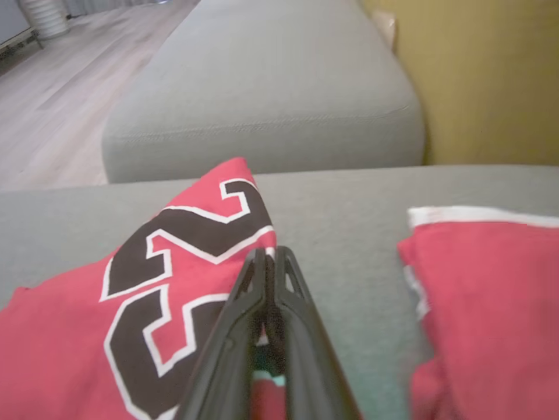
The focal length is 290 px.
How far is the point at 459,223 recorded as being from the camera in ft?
0.590

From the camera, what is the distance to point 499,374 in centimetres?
11.2

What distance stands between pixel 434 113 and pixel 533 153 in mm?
146

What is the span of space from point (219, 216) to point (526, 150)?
44.3 centimetres

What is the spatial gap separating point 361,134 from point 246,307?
16.45 inches

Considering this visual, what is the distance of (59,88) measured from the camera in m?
1.625

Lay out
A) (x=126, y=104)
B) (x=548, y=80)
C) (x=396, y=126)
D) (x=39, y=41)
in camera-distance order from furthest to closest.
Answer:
(x=39, y=41), (x=126, y=104), (x=396, y=126), (x=548, y=80)

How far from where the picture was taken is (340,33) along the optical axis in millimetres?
618

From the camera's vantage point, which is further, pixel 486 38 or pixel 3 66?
pixel 3 66

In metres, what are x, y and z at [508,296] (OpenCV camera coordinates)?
(0.109, 0.041, 0.135)

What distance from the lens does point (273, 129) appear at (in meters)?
0.446

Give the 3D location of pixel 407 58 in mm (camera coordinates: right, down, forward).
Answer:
(248, -295, 587)

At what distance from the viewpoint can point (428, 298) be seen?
0.142 metres

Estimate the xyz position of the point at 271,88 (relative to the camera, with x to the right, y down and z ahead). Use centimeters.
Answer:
(-1.3, -19.3, 47.4)

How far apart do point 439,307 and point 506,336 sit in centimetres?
2.8

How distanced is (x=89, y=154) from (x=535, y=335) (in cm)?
130.7

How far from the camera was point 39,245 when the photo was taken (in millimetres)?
246

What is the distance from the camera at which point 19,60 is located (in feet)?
7.181

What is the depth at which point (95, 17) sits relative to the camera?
9.664 feet

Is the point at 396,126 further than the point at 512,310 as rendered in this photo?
Yes

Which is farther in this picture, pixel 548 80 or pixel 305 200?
pixel 548 80

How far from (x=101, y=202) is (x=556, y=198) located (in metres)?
0.426

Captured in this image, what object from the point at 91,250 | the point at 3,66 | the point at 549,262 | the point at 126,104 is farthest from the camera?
the point at 3,66
